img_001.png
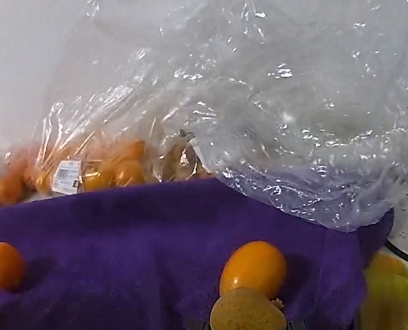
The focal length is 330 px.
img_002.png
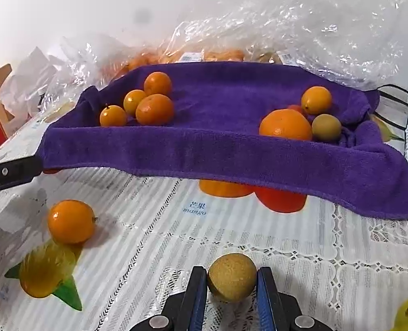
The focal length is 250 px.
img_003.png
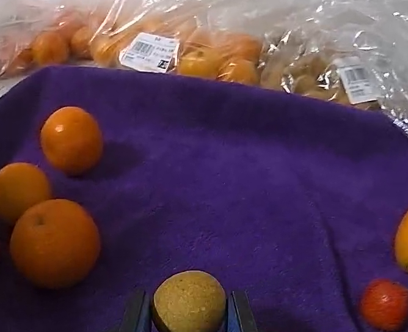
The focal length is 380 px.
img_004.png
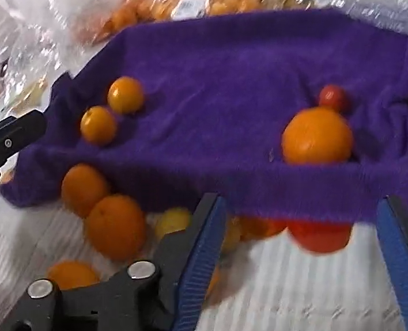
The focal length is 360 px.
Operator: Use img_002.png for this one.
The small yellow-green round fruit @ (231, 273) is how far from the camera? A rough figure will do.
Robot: ~10 cm
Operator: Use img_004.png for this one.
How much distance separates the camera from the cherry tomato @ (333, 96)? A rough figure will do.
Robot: ~23 cm
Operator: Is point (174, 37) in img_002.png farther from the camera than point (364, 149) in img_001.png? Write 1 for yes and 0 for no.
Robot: 1
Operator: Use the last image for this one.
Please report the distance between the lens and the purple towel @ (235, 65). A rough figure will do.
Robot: ~33 cm
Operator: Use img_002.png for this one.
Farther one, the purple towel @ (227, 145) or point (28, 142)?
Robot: point (28, 142)
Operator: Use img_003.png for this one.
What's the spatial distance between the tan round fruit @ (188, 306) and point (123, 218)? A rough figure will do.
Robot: ~10 cm
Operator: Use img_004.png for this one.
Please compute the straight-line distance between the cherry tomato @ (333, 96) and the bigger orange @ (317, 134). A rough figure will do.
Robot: ~6 cm
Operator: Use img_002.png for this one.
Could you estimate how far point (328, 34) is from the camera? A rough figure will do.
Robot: ~31 cm
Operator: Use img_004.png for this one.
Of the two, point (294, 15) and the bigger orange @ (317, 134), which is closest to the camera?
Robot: the bigger orange @ (317, 134)
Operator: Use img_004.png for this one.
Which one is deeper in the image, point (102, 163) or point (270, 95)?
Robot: point (270, 95)
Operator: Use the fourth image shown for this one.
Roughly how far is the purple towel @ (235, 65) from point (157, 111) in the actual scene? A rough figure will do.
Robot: ~9 cm
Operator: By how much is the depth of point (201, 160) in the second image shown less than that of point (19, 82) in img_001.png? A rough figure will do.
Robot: 26 cm
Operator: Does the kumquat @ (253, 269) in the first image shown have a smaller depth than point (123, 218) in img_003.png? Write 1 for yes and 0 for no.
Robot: 1
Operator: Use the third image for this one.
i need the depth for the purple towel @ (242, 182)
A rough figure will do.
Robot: ~21 cm
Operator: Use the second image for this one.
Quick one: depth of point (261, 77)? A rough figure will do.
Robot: ~33 cm
